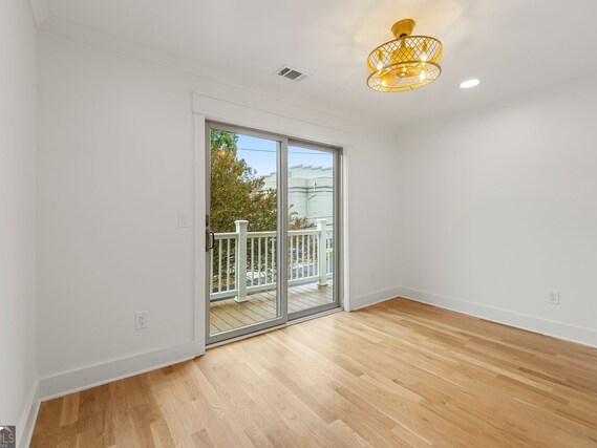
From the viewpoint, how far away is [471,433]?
62.0 inches

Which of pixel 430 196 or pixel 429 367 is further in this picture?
pixel 430 196

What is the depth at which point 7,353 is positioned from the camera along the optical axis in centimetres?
116

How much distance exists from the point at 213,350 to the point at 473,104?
3.82 meters

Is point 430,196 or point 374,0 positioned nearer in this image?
point 374,0

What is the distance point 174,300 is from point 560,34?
3.46 m

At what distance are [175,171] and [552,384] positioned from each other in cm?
321

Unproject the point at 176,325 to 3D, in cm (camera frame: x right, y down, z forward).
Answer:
(-100, 83, 223)

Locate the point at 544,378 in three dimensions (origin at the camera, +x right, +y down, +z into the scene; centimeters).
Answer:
(180, 114, 214)

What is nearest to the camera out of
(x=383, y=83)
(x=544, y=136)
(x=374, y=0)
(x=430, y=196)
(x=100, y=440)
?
(x=100, y=440)

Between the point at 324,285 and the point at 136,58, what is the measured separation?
322 centimetres

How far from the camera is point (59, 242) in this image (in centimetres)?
175

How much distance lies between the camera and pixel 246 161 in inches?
110

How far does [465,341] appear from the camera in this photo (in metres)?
2.73

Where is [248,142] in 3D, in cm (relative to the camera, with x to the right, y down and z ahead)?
(-51, -82, 278)

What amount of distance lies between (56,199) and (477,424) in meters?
2.93

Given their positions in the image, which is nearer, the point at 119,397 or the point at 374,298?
the point at 119,397

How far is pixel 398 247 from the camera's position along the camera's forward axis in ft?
13.9

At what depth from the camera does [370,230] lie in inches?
151

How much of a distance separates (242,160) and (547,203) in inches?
121

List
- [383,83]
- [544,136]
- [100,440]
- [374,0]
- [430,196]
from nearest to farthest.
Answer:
1. [100,440]
2. [374,0]
3. [383,83]
4. [544,136]
5. [430,196]

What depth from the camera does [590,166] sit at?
2.71m

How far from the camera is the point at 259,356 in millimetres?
2360
